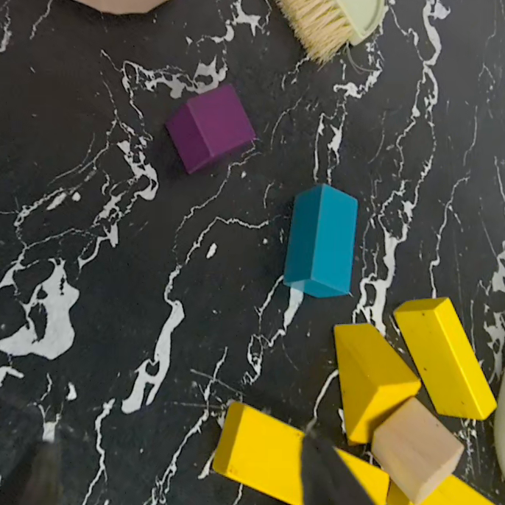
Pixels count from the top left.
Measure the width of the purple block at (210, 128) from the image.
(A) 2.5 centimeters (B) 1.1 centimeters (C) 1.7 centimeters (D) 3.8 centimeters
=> D
